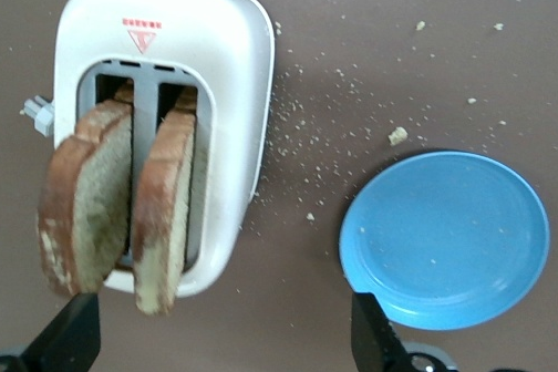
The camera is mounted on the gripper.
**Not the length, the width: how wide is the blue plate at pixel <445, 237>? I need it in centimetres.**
Approx. 19.8 cm

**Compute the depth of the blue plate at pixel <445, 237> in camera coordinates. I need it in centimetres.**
Approx. 43.9 cm

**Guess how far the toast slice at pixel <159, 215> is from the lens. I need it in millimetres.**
Approx. 208 mm

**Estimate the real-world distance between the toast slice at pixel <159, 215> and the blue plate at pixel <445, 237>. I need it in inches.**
Approx. 13.4 in

